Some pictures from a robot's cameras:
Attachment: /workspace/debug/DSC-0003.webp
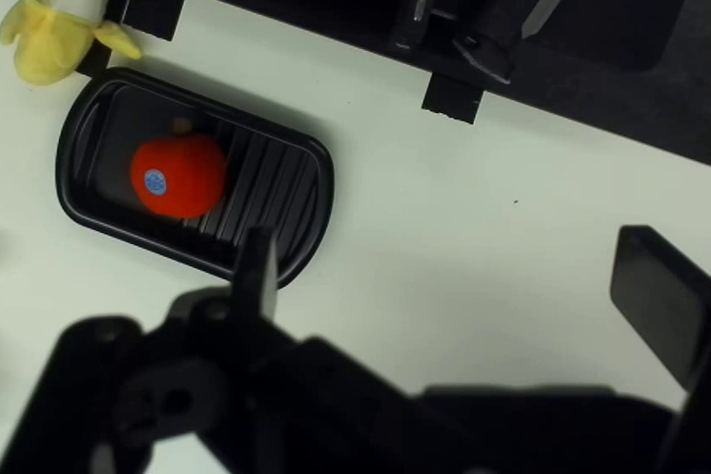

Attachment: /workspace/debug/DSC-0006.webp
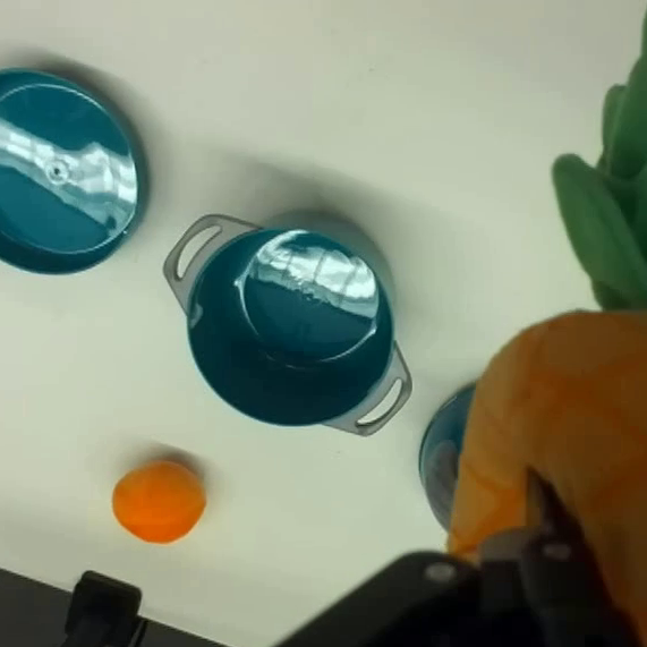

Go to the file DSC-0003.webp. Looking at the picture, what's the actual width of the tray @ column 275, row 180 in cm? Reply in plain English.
Around 15.2 centimeters across.
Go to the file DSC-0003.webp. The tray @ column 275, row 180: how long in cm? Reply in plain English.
About 25.8 centimeters, I think.
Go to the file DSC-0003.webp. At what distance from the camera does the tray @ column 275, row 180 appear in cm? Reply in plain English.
Roughly 58.3 centimeters.
